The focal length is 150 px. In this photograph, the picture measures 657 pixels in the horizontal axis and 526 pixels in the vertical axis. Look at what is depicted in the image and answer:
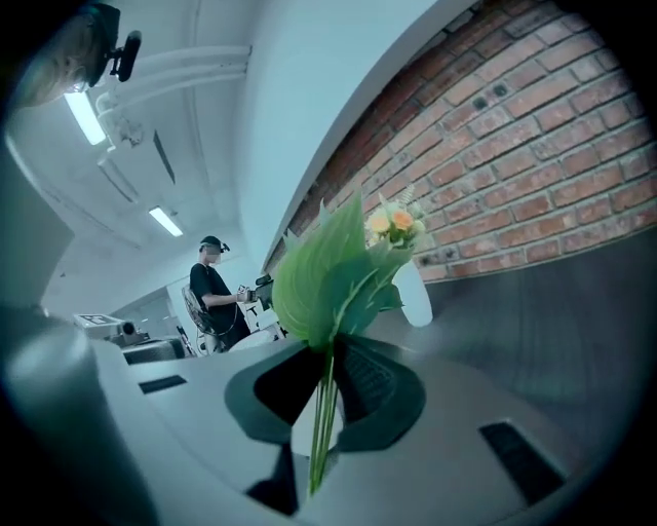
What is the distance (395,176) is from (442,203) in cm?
19.4

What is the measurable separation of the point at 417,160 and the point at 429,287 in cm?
43.9

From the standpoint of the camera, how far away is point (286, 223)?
1.308 metres

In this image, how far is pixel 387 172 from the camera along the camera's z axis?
0.511m

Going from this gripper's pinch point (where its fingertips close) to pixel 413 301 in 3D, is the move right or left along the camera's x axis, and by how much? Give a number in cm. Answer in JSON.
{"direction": "right", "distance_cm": 21.1}

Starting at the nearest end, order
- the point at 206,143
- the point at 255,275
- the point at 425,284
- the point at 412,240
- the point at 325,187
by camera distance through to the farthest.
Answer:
1. the point at 412,240
2. the point at 425,284
3. the point at 325,187
4. the point at 206,143
5. the point at 255,275

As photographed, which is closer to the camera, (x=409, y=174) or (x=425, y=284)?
(x=409, y=174)

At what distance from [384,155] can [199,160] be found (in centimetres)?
274.3

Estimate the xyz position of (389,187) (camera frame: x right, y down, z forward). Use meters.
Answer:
(0.229, -0.275, 0.532)

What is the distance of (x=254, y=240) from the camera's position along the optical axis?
268.5cm

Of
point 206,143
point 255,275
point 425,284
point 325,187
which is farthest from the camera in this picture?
point 255,275

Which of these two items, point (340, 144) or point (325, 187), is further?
point (325, 187)

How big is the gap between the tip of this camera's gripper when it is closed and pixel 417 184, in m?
0.548

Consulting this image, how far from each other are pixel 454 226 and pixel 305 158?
2.187 feet

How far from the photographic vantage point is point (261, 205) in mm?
1516

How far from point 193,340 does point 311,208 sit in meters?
4.336

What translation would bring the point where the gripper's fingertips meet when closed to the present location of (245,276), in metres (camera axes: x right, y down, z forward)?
(-2.142, 0.379, 3.599)

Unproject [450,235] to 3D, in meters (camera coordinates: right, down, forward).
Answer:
(0.391, -0.079, 0.422)

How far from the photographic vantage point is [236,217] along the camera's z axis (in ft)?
12.597

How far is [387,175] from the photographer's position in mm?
517

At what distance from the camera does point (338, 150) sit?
641mm

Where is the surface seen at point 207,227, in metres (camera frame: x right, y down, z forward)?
(-3.270, -0.881, 3.510)

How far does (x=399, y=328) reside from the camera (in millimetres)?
383

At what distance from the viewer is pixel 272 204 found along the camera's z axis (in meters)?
1.219

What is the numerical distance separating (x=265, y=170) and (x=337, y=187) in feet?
2.406

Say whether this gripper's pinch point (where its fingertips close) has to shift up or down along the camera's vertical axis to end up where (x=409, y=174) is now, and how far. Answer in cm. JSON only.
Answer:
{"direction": "up", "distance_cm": 34.6}

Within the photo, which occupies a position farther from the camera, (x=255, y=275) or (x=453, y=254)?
(x=255, y=275)
